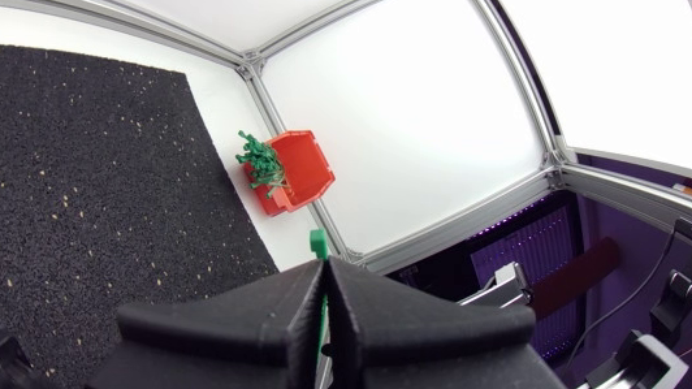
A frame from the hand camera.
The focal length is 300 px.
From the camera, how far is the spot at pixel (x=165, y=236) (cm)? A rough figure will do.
30 cm
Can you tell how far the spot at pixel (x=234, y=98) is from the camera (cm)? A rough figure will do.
68 cm
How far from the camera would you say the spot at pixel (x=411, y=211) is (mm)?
877 mm
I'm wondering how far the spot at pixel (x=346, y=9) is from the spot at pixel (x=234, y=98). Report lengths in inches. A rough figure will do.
16 in
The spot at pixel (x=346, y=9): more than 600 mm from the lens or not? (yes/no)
yes
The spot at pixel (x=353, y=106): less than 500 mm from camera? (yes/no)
no
